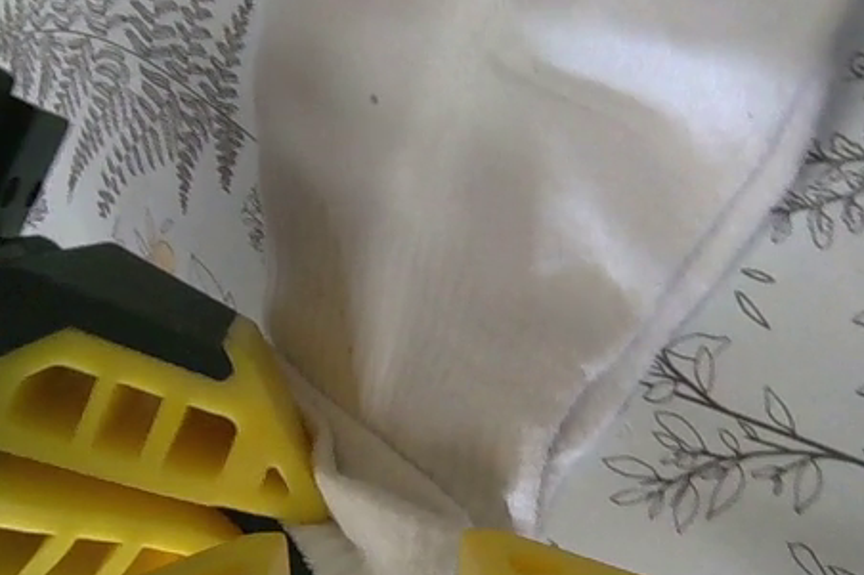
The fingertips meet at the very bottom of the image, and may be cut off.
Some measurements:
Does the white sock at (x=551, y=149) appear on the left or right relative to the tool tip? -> right
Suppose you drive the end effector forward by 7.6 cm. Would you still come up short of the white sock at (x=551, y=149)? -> no
